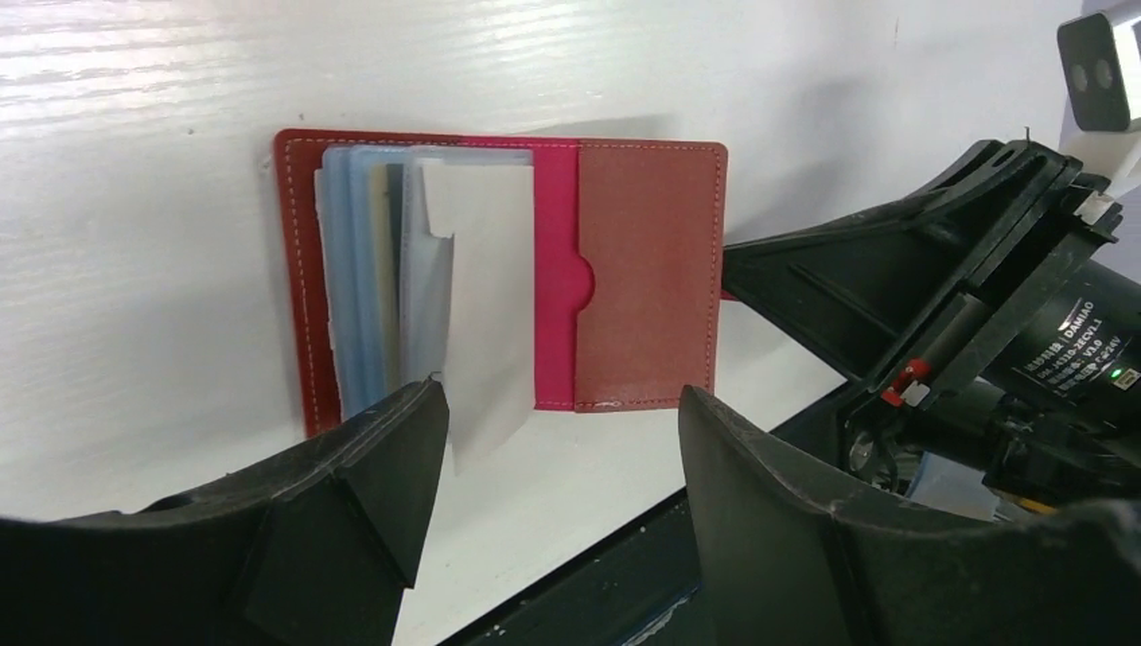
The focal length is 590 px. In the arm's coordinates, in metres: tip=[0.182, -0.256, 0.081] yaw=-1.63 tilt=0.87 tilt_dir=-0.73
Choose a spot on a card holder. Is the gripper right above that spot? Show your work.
Card holder: pixel (627, 194)
Going straight down, the gripper lands at: (465, 346)
Gap right in the image ≈ 0.062 m
Gap up in the image ≈ 0.049 m
Image right, in the arm's axes = (cos(yaw), sin(yaw)) = (cos(-1.63), sin(-1.63)) = (-0.059, -0.998)
Image up, in the arm's axes = (-sin(yaw), cos(yaw)) = (0.998, -0.059)
Move = gap right × image right + gap up × image up = 0.062 × (-0.059, -0.998) + 0.049 × (0.998, -0.059) = (0.045, -0.065) m
Target = tip + move = (0.182, -0.256) + (0.045, -0.065) = (0.227, -0.321) m
Distance to move = √(0.045² + (-0.065)²) = 0.079 m
Lined up (within 0.02 m)? 0.079 ≥ 0.02, so no
